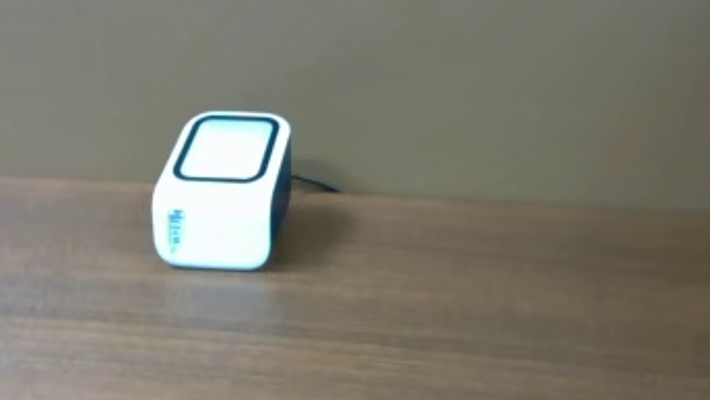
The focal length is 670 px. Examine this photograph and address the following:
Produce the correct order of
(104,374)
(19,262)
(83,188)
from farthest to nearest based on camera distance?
(83,188), (19,262), (104,374)

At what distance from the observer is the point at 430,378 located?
392 millimetres

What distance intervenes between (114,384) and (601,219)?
0.413 m

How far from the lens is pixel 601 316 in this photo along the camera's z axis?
446 mm

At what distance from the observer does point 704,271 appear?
0.499m

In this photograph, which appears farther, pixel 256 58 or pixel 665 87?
pixel 256 58

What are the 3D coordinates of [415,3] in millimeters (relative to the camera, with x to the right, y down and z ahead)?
(52, -164, 560)

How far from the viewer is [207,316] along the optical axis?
1.505ft

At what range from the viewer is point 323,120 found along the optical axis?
2.025ft

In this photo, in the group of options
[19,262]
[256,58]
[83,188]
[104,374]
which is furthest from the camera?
[83,188]

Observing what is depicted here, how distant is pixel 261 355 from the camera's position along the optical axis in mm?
416

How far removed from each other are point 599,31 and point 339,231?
27.4cm

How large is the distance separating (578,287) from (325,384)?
0.208m

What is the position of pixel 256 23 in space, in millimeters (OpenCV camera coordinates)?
(-83, -152, 590)

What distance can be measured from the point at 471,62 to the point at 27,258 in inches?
15.37

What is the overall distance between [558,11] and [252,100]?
27.9cm

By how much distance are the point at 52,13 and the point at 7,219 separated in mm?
186

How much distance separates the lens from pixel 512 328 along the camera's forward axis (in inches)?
17.17

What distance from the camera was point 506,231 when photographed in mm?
563

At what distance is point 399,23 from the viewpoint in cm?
57.0

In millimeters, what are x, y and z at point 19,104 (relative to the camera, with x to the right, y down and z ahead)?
(-315, -90, 660)

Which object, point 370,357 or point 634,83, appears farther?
point 634,83

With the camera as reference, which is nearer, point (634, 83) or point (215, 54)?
point (634, 83)
